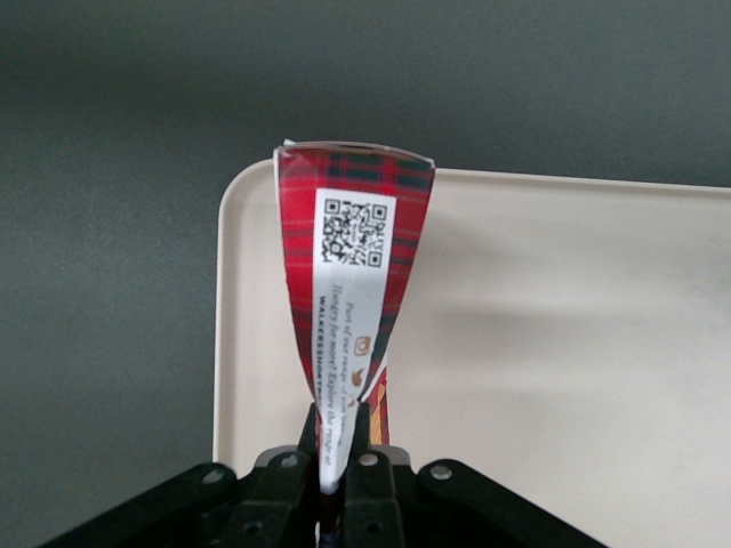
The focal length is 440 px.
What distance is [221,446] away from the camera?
0.845ft

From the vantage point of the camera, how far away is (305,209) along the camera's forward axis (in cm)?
10.4

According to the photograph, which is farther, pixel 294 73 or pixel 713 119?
pixel 713 119

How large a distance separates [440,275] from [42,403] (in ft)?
0.79

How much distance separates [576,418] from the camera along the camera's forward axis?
0.928ft

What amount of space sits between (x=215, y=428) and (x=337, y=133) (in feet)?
0.61

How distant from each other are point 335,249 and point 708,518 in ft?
1.14

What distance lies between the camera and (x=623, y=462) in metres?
0.29

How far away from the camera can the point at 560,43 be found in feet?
0.90

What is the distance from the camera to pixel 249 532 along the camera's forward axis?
0.08 m

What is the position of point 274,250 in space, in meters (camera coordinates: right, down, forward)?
(-0.055, -0.017, 0.259)

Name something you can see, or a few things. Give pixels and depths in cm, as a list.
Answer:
- red cookie box [352,308]: 10.6 cm

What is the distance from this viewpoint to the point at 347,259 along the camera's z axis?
0.10 metres

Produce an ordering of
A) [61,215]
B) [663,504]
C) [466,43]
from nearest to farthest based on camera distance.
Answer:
[61,215]
[466,43]
[663,504]

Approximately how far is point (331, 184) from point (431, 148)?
181 mm

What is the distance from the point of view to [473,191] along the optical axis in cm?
27.1

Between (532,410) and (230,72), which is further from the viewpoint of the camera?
(532,410)

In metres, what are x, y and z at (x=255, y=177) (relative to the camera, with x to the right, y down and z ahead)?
(-0.065, -0.059, 0.253)
